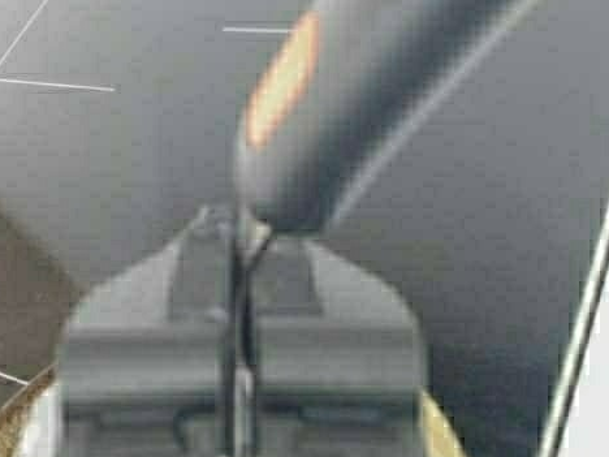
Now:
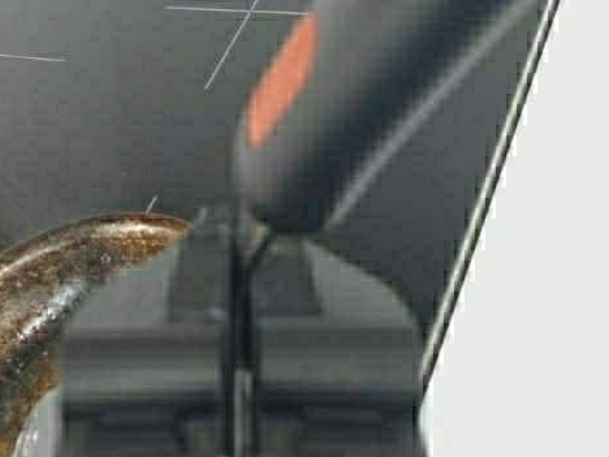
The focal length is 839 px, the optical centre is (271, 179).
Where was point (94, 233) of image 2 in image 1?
hidden
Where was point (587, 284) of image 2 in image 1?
out of view
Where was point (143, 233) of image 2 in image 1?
hidden
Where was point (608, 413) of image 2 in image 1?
out of view
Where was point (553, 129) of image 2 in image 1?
out of view
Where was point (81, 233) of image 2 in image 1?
hidden
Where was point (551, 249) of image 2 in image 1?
out of view
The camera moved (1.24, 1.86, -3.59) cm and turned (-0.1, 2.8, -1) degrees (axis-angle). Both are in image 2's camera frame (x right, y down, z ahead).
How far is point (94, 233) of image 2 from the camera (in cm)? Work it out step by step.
Same point in image 1: hidden, so can't triangulate
Depth ≈ 39.3 cm
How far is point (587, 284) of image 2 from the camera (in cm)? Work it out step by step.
Same point in image 1: out of view, so can't triangulate
Depth ≈ 34.7 cm
